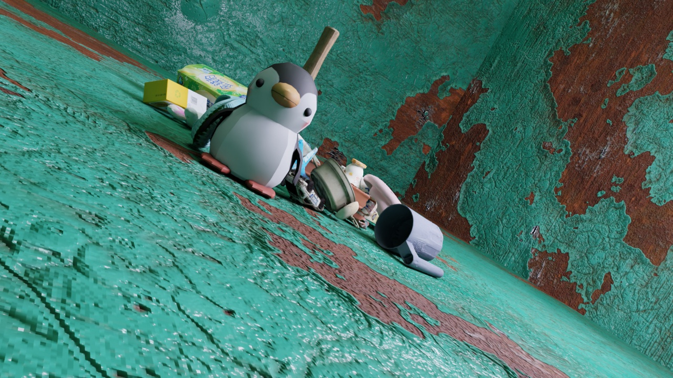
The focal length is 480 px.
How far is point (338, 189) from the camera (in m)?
0.906
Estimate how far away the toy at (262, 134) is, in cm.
72.3
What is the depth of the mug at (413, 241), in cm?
85.8
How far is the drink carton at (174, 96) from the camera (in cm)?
96.9
